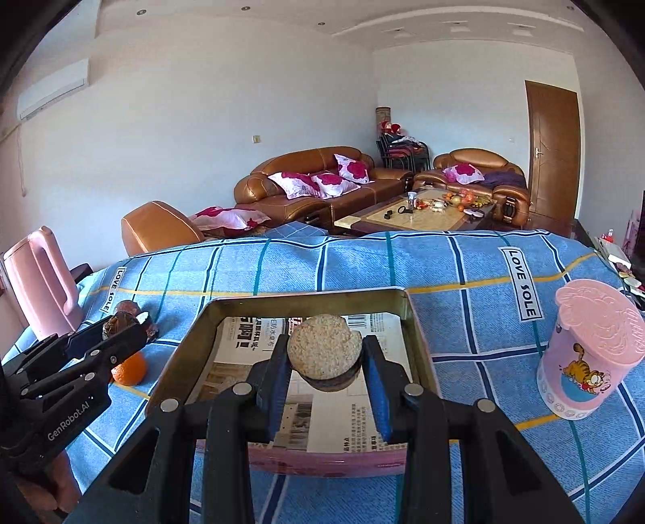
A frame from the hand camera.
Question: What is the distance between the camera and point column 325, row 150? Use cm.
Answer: roughly 282.2 cm

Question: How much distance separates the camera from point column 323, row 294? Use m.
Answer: roughly 0.237 m

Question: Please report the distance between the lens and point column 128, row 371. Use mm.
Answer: roughly 186 mm

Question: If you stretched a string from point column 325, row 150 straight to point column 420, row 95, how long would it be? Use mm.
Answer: roughly 2104 mm

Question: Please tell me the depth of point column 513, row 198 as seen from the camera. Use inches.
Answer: roughly 83.9 in

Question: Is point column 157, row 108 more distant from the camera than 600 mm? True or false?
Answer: true

